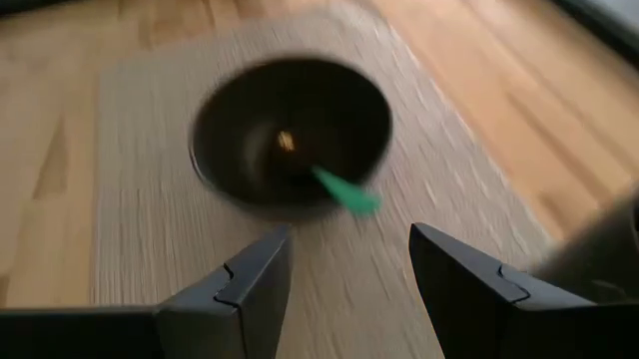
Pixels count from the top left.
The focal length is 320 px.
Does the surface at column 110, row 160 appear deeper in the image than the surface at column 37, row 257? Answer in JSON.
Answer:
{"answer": true}
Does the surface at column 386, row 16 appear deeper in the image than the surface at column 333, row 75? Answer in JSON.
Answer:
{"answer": true}
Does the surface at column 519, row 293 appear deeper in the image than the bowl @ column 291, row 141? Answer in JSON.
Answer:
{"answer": false}
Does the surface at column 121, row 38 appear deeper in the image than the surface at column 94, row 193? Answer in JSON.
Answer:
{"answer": true}
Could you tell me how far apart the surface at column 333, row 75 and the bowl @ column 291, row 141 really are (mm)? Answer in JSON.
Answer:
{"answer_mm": 67}
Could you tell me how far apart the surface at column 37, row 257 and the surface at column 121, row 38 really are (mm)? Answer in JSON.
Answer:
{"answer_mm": 297}
